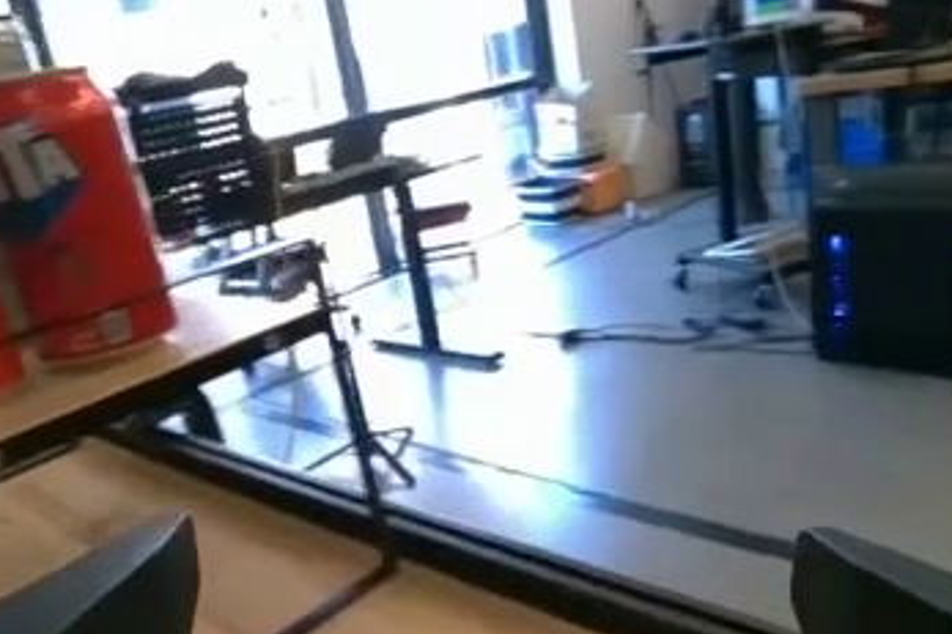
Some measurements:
Q1. Is the separation between the red can at pixel (42, 127) and the tool tip below 510 mm?
1: No
2: Yes
A1. 2

